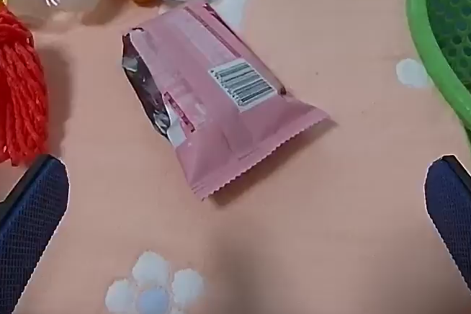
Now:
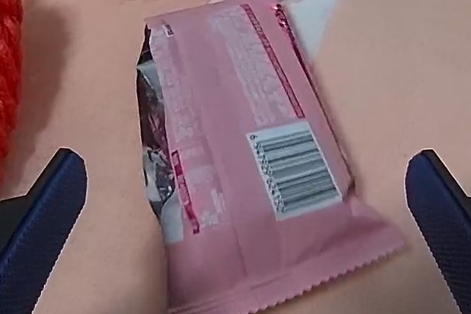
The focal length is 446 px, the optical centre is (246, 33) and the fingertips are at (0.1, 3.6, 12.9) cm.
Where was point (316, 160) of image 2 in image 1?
[255, 75]
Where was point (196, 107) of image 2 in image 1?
[173, 66]
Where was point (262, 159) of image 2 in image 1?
[221, 81]
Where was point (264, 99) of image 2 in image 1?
[214, 53]
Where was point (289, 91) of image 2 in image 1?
[229, 47]
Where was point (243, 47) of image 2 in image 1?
[192, 29]
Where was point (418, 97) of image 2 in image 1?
[317, 38]
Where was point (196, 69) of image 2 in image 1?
[166, 46]
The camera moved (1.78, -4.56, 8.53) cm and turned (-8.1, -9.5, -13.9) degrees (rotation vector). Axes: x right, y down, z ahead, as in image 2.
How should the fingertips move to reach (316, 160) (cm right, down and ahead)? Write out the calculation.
In image 1: (255, 75)
Lens distortion: small
With the camera's turn undone = (255, 75) rotated by (8.1, 9.5, 13.9) degrees = (326, 22)
Parallax in y = 22 − 160 = -138 px
Pixels from centre = 22 − 33 = -11 px
Depth = (focal length × move down − pixels from centre × move ahead) / parallax = (446 × (-4.56) − (-11) × 8.53) / (-138) = (-2033.76 − (-93.83)) / (-138) = -1939.93 / (-138) = 14.1 cm
Right of the camera ≈ 2.3 cm
Down from the camera ≈ 4.2 cm
From the fingertips = (right, down, depth) − fingertips = (2.3, 4.2, 14.1) − (0.1, 3.6, 12.9) = (2.2, 0.6, 1.2) cm
Between the fingers? maybe
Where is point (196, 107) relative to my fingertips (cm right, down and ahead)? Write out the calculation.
In image 1: (173, 66)
Lens distortion: small
With the camera's turn undone = (173, 66) rotated by (8.1, 9.5, 13.9) degrees = (249, -6)
Parallax in y = -6 − 107 = -113 px
Pixels from centre = -6 − 33 = -39 px
Depth = (focal length × move down − pixels from centre × move ahead) / parallax = (446 × (-4.56) − (-39) × 8.53) / (-113) = (-2033.76 − (-332.67)) / (-113) = -1701.09 / (-113) = 15.1 cm
Right of the camera = (x − centre x) × depth / focal length = (196 − 246) × 15.1 / 446 = -1.7 cm
Down from the camera = (y − centre y) × depth / focal length = (107 − 33) × 15.1 / 446 = 2.5 cm
From the fingertips = (right, down, depth) − fingertips = (-1.7, 2.5, 15.1) − (0.1, 3.6, 12.9) = (-1.8, -1.1, 2.2) cm
Between the fingers? no
